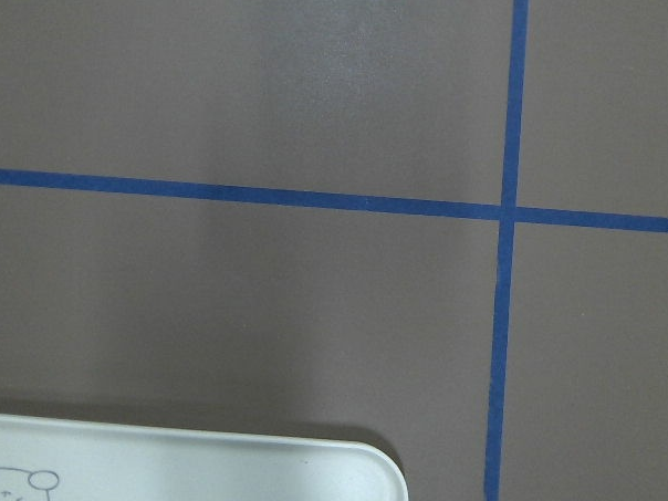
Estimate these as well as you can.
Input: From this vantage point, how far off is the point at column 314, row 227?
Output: approximately 33.2 centimetres
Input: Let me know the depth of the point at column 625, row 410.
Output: approximately 33.3 centimetres
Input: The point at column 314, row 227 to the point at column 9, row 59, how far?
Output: approximately 22.7 centimetres
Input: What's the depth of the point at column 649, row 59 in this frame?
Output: approximately 33.9 centimetres
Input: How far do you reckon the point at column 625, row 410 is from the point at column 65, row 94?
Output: approximately 41.9 centimetres
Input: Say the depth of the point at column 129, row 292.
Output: approximately 32.8 centimetres
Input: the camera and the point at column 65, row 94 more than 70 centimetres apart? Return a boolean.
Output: false
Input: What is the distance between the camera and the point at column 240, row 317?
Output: approximately 32.9 centimetres
